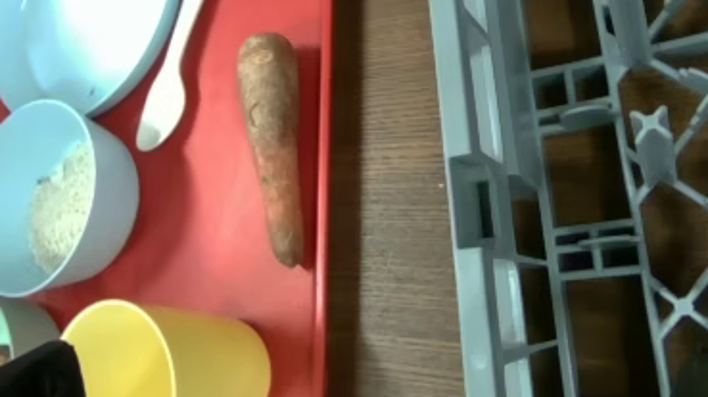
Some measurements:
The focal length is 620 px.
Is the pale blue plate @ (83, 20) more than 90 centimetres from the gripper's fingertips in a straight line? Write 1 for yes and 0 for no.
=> 0
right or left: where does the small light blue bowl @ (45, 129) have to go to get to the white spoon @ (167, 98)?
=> Right.
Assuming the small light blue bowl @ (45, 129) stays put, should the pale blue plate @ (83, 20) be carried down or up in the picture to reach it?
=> Down.
